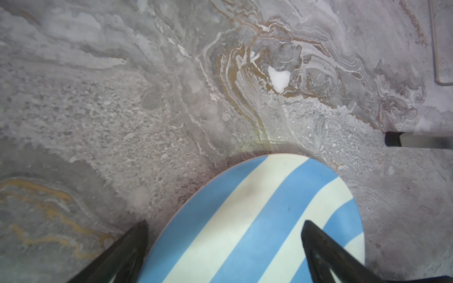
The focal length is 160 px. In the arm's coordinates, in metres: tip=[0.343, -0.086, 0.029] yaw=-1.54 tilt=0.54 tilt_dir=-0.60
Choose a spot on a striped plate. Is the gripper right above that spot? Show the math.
Striped plate: at (230, 238)
Going straight down, the gripper lands at: (217, 220)
Gap right in the picture ≈ 0.009 m
Gap up in the picture ≈ -0.014 m
Picture right, in the arm's axes = (cos(yaw), sin(yaw)) = (cos(-1.54), sin(-1.54)) = (0.031, -1.000)
Picture up, in the arm's axes = (-sin(yaw), cos(yaw)) = (1.000, 0.031)
Move = gap right × picture right + gap up × picture up = 0.009 × (0.031, -1.000) + (-0.014) × (1.000, 0.031) = (-0.014, -0.009) m
New position = tip + move = (0.343, -0.086) + (-0.014, -0.009) = (0.329, -0.095) m
Length of the move = √((-0.014)² + (-0.009)²) = 0.017 m
Lined up (within 0.02 m)? 0.017 < 0.02, so yes
